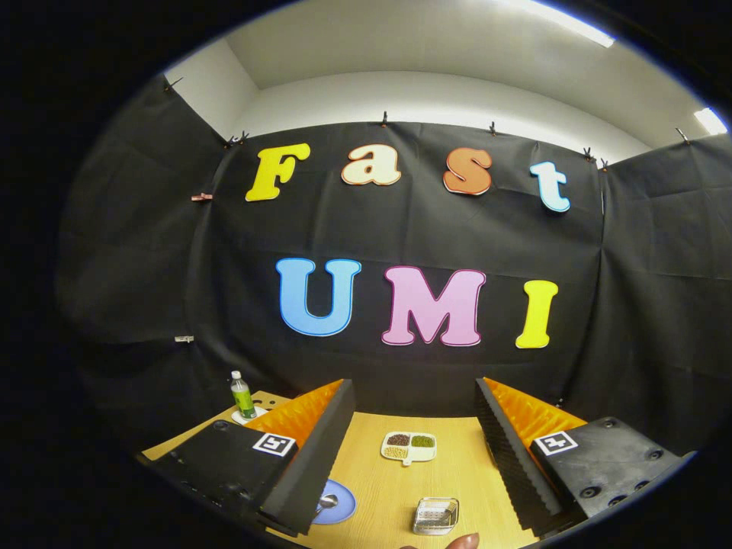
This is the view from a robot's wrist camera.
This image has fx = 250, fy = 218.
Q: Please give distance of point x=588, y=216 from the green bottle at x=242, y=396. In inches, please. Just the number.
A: 59.8
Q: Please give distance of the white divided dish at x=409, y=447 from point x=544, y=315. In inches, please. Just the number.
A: 27.5
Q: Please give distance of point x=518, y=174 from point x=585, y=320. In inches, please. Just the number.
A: 28.5
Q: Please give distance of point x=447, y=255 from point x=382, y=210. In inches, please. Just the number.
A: 11.4
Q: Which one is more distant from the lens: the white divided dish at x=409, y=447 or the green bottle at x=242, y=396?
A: green bottle
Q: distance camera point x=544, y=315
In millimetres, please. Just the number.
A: 725
